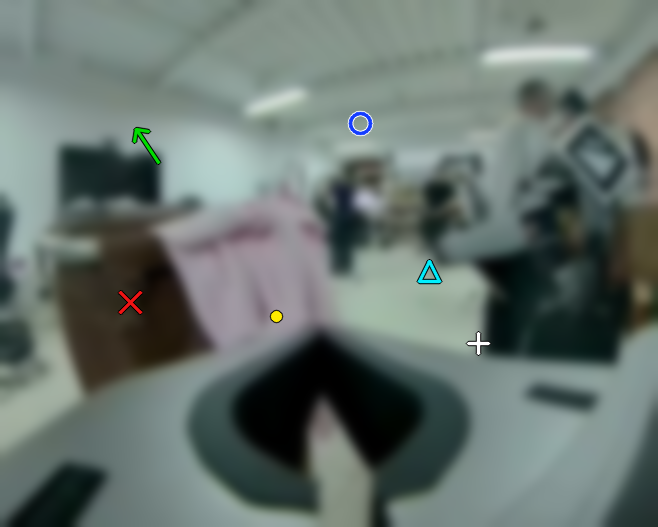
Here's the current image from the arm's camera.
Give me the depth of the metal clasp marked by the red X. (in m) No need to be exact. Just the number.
0.2
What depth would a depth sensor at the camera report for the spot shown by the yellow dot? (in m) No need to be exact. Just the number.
0.3
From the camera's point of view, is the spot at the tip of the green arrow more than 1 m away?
yes
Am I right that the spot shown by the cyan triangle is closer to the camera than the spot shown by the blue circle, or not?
yes
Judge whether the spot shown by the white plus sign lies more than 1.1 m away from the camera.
yes
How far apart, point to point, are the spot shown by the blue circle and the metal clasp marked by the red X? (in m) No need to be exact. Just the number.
5.1
